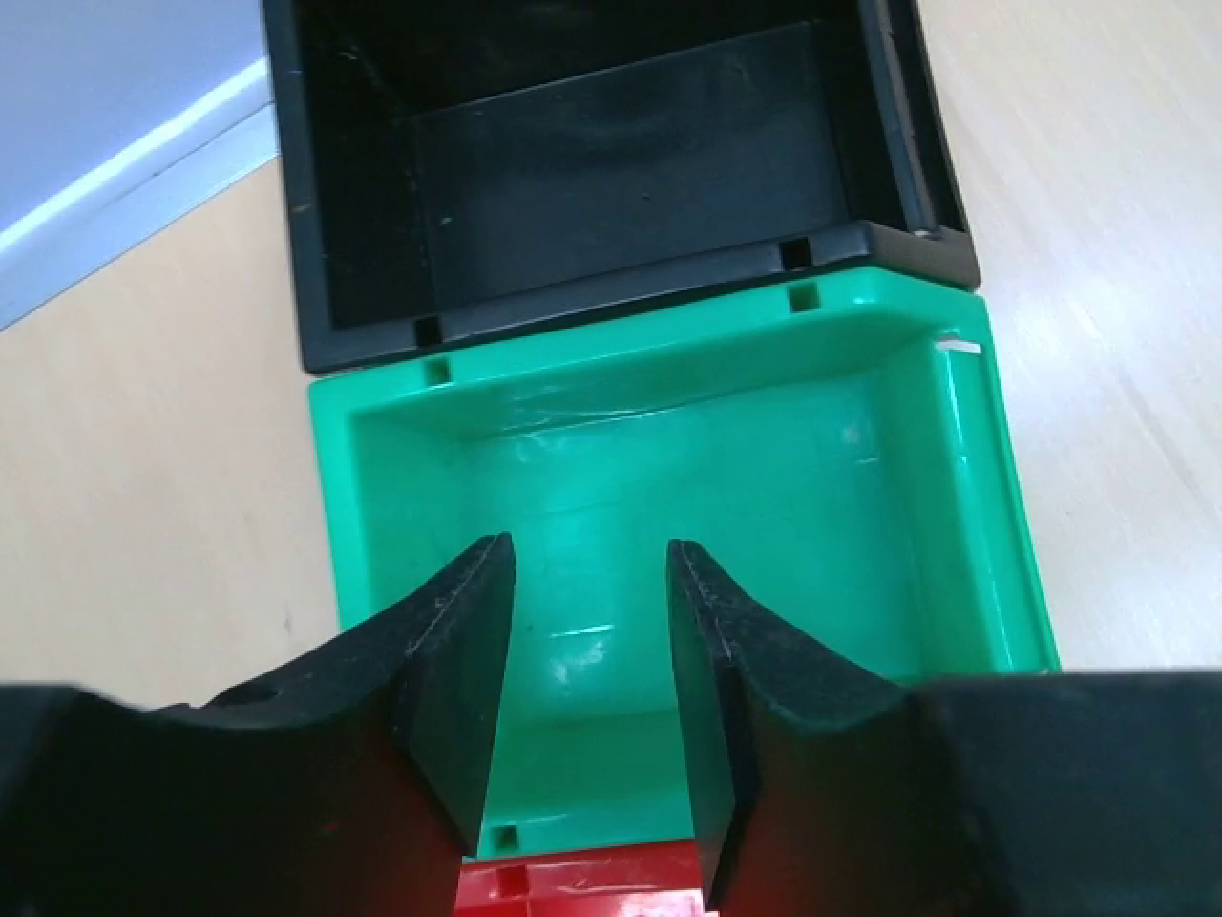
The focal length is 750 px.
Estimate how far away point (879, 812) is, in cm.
4.1
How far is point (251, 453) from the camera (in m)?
0.274
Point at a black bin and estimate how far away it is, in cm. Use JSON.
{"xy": [510, 167], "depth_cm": 26.0}
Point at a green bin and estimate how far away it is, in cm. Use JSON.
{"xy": [808, 428], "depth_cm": 24.2}
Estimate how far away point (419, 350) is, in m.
0.181
